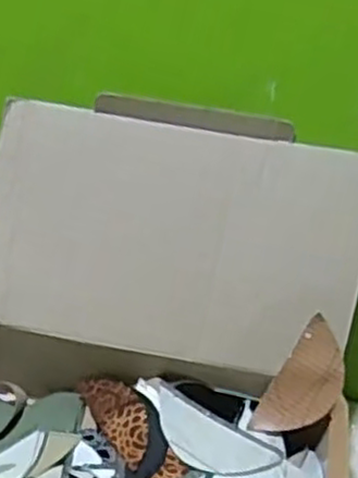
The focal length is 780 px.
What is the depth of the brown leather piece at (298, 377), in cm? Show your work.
Opposite edges: (325, 318), (254, 430)
Real size ≈ 11.2 cm
Apparent size = √((325 - 254)² + (430 - 318)²) = 133 px
Depth = focal length · real size / apparent size = 780 · 11.2 / 133 = 65.7 cm
